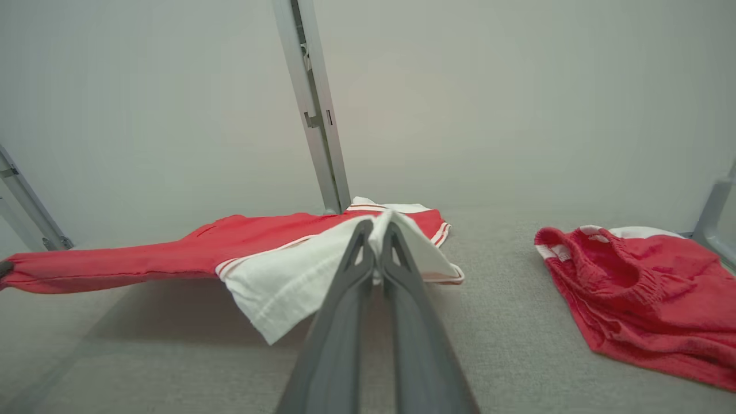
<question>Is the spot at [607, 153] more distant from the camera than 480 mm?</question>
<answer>Yes</answer>
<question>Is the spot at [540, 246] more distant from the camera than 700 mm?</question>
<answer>No</answer>
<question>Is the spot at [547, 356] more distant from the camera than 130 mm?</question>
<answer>Yes</answer>
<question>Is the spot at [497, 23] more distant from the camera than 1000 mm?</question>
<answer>No</answer>
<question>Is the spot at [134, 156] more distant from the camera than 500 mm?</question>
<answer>Yes</answer>
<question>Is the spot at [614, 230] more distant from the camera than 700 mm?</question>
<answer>No</answer>
